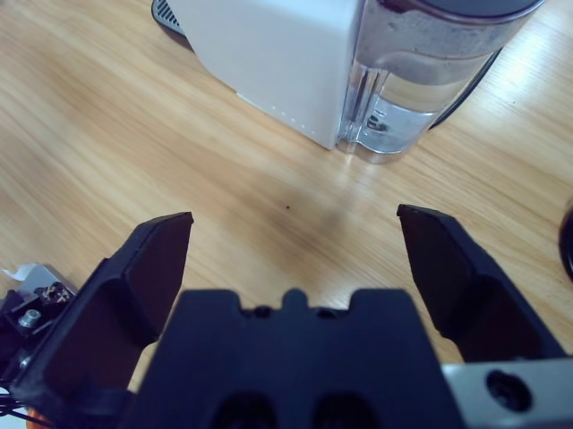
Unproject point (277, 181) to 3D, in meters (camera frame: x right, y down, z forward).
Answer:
(-0.017, -0.047, 0.277)

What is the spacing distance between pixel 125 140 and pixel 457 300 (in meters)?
0.345

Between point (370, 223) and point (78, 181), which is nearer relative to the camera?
point (370, 223)

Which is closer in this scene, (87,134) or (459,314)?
(459,314)

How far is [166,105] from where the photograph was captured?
30.2cm

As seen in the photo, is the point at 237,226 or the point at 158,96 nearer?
the point at 237,226

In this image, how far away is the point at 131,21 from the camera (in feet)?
1.064

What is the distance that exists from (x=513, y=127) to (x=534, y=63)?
0.083 m

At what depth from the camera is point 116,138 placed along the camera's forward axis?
30.0cm

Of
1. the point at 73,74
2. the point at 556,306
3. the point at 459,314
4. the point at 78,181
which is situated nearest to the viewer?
the point at 459,314

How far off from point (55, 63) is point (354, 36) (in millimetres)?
394

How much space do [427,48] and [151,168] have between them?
27.5 cm

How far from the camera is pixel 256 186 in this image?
0.914 feet

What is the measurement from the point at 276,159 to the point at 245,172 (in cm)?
3.5

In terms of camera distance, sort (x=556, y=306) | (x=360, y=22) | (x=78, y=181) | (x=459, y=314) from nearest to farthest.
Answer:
(x=459, y=314), (x=360, y=22), (x=556, y=306), (x=78, y=181)

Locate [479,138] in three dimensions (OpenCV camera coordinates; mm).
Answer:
(188, -89, 268)

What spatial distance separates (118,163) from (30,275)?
0.488 feet

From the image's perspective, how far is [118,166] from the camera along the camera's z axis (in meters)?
0.294

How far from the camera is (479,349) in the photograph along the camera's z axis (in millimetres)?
75

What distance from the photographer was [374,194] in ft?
0.878

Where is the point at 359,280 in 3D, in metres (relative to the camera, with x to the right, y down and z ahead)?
(0.063, 0.051, 0.256)

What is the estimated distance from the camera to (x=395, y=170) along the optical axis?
0.270 m

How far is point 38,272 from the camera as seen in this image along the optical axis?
10.71 inches
